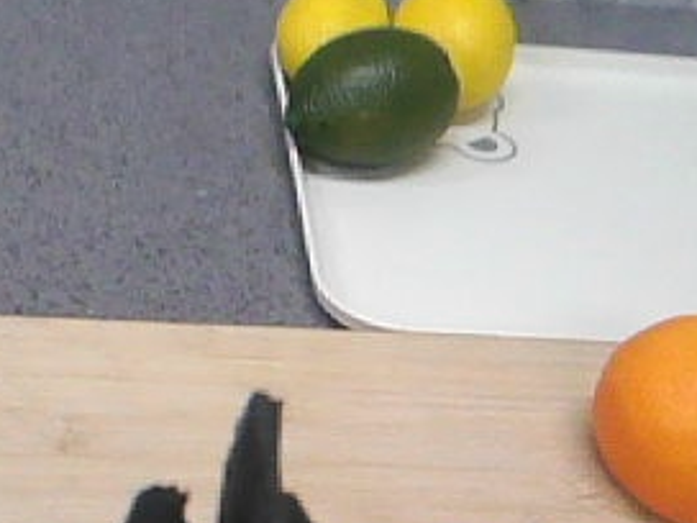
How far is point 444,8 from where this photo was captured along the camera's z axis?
0.63 metres

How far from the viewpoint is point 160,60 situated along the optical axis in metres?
0.67

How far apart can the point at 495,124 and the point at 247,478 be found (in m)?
0.56

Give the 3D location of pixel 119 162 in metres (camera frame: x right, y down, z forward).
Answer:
(-0.106, -0.046, 0.577)

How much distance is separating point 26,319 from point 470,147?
0.27 meters

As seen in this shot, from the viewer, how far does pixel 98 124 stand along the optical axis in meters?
0.60

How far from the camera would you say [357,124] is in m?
0.57

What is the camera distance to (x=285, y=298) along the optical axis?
51.6 cm

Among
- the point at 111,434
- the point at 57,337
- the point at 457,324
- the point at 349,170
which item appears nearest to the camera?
the point at 111,434

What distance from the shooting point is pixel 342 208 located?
57.5 cm

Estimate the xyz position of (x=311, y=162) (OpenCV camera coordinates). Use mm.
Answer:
(-18, -47, 604)

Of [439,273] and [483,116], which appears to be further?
[483,116]

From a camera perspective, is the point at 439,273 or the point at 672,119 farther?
the point at 672,119

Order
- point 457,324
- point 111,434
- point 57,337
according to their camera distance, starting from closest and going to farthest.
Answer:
point 111,434 → point 57,337 → point 457,324

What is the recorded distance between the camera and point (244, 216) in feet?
1.83

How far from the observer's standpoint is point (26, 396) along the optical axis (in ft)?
1.38

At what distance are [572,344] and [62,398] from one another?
20.2cm

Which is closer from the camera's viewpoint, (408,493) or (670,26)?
(408,493)

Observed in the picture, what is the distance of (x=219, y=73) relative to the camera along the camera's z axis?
2.189 ft

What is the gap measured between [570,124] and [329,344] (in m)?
0.26

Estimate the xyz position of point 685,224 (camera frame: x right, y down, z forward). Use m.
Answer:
(0.158, -0.017, 0.615)

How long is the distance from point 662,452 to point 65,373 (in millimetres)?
201
